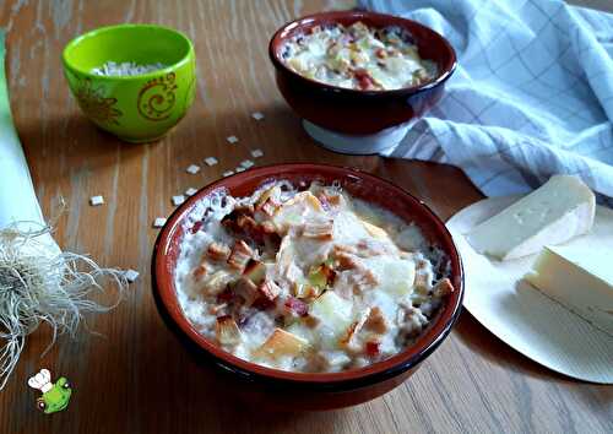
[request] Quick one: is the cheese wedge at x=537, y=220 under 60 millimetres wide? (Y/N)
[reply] Y
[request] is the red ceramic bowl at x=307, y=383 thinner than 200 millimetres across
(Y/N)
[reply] Y
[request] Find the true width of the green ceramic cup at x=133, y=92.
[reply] about 87 millimetres
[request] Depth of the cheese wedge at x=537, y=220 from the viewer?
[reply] about 533 millimetres
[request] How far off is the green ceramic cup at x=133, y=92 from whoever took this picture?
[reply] about 556 millimetres
